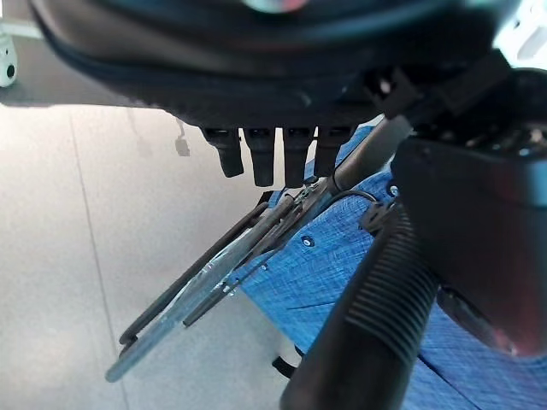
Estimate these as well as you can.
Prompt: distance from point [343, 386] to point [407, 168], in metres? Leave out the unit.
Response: 0.058

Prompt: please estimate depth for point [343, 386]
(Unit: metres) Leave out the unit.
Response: 0.067

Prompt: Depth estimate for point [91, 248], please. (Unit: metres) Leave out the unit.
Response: 0.640

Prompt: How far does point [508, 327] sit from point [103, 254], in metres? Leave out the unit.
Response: 0.775

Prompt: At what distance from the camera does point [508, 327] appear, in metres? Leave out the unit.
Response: 0.069

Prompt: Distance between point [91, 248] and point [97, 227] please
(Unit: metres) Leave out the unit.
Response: 0.056

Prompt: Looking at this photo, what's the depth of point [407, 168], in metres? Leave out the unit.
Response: 0.063

